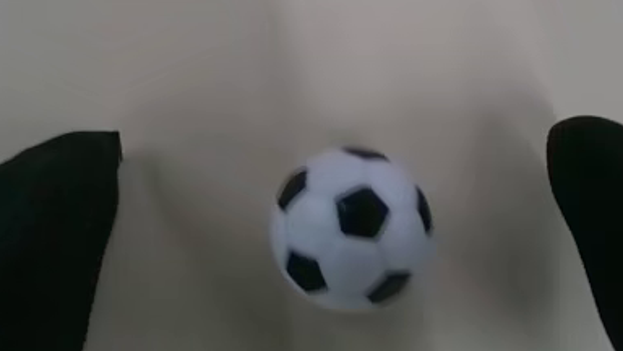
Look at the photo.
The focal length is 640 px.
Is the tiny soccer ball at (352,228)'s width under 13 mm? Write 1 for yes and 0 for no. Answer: 0
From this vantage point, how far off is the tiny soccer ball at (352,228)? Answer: 89 mm.
